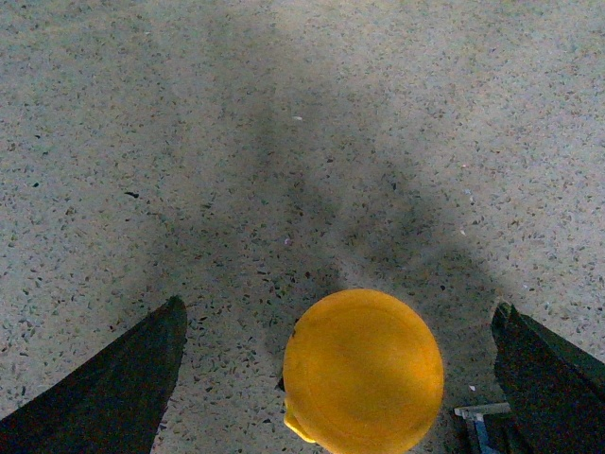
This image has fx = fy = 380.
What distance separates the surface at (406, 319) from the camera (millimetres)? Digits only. 95
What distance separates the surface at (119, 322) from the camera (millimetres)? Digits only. 148
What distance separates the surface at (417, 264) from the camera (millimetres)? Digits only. 168
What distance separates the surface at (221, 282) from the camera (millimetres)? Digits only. 158
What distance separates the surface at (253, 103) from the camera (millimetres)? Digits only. 199
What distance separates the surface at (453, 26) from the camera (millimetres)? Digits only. 241
